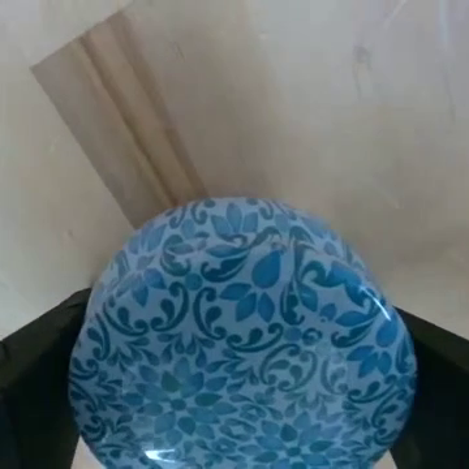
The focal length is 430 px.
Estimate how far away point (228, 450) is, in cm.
7.5
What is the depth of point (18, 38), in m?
0.087
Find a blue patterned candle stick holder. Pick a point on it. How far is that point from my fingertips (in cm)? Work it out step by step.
Where the fingertips would meet: at (227, 309), depth ≈ 10.9 cm
Blue patterned candle stick holder: at (244, 369), depth ≈ 6.9 cm
Forward = object depth - fingertip depth = 6.9 - 10.9 = -4.0 cm
Right of the fingertips ≈ -0.1 cm
Down from the fingertips ≈ 0.3 cm
Straight-line distance = sqrt(forward^2 + right^2 + down^2) = sqrt((-4.0)^2 + (-0.1)^2 + 0.3^2) = 4.0 cm
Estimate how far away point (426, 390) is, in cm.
7.3
